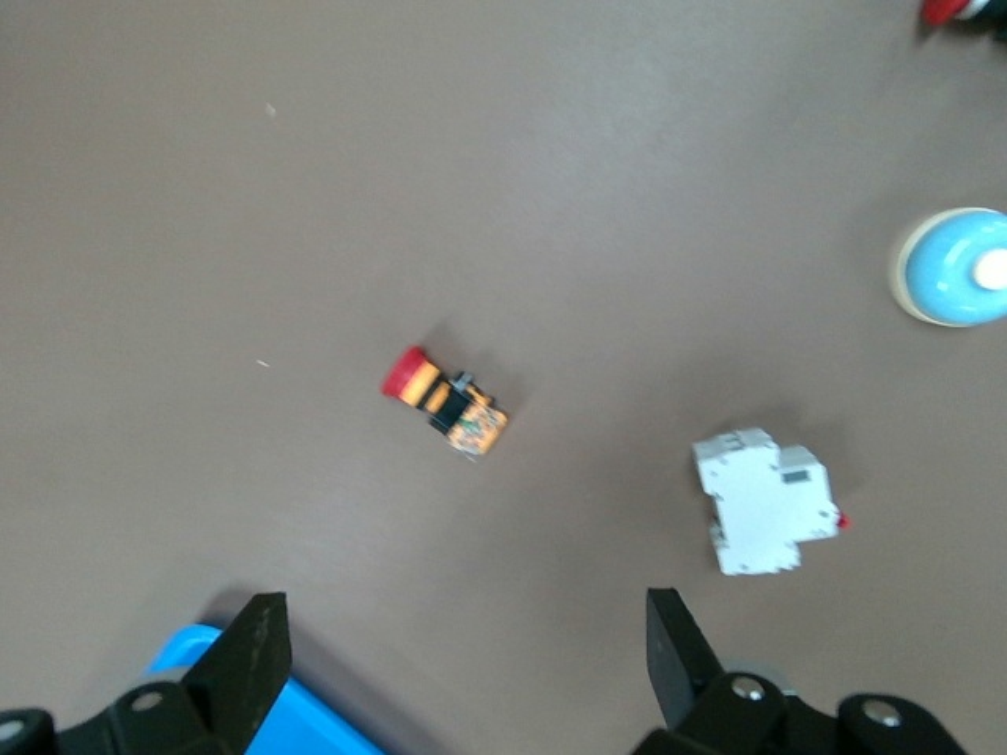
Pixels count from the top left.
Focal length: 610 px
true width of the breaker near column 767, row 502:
6.5 cm
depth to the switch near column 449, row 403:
37.9 cm
